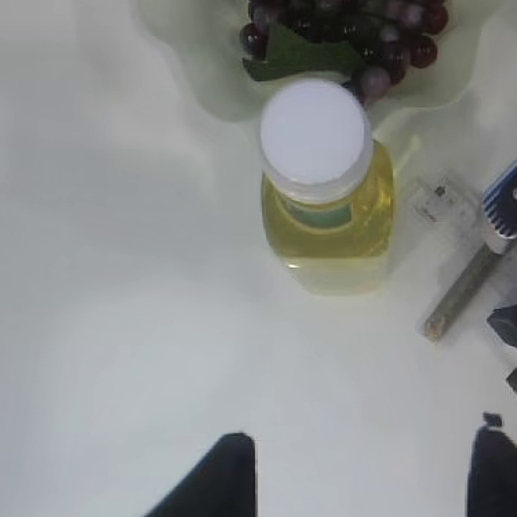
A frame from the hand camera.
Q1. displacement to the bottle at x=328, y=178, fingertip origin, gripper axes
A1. Left 0.4 inches, up 1.1 inches and forward 5.1 inches.

